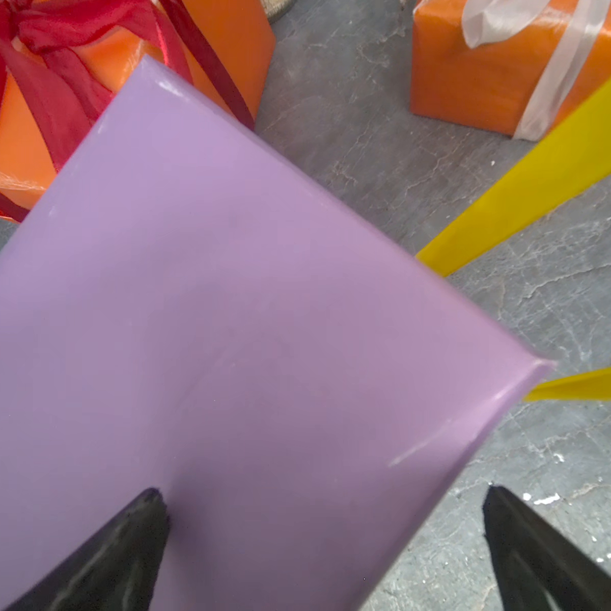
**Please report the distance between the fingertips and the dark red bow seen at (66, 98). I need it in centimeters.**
around 18.3 cm

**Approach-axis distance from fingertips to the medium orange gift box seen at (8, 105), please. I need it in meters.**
around 0.134 m

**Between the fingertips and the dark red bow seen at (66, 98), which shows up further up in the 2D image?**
the dark red bow seen at (66, 98)

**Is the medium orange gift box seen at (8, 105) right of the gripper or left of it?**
left

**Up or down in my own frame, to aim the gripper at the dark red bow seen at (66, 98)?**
up

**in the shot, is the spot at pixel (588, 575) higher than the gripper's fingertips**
no

